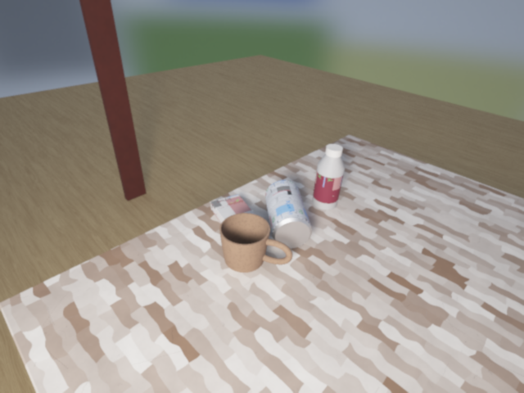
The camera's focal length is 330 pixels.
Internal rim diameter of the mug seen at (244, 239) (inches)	2.8
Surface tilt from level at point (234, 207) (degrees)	0
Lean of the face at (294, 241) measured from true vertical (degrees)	0
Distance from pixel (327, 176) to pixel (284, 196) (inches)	4.0
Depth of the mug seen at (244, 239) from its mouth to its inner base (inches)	2.3
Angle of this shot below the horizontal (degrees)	34
